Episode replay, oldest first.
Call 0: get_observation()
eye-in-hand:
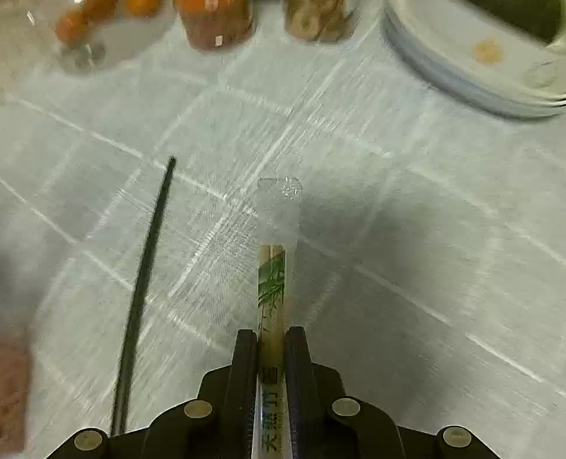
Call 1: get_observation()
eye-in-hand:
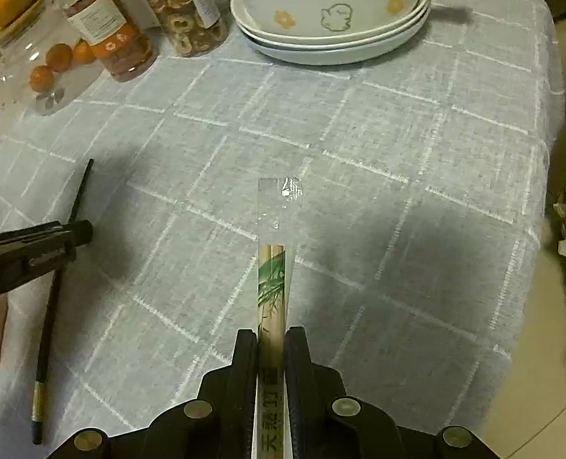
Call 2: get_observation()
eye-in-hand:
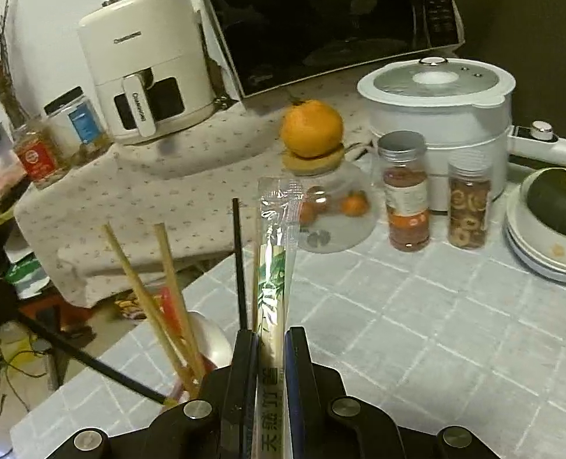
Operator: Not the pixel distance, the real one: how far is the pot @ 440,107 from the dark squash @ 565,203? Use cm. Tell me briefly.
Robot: Estimated: 18.1 centimeters.
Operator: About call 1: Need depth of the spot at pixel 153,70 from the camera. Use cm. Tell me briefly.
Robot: I'd say 32.9 centimeters.
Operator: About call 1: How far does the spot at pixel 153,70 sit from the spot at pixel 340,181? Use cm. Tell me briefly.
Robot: Straight line: 24.2 centimeters.
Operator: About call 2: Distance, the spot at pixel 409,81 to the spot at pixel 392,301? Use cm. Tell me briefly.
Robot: I get 30.7 centimeters.
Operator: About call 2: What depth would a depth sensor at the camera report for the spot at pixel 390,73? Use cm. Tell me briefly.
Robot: Roughly 50.4 centimeters from the viewpoint.
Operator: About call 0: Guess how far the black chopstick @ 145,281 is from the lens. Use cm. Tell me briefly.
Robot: Depth: 18.7 centimeters.
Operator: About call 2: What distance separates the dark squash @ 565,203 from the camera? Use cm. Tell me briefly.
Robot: Around 30.0 centimeters.
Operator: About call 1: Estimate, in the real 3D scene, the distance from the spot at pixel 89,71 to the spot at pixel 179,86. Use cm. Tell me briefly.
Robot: It comes to 15.7 centimeters.
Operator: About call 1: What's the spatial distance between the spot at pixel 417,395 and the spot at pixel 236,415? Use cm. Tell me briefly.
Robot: I'd say 12.3 centimeters.
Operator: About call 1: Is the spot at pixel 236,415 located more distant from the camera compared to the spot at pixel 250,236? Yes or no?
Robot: No.
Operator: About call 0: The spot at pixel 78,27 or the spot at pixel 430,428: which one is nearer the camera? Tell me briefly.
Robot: The spot at pixel 430,428 is closer to the camera.
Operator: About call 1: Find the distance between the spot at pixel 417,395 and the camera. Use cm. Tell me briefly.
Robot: About 16.0 centimeters.
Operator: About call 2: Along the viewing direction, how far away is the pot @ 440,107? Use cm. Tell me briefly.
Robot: Maybe 37.3 centimeters.
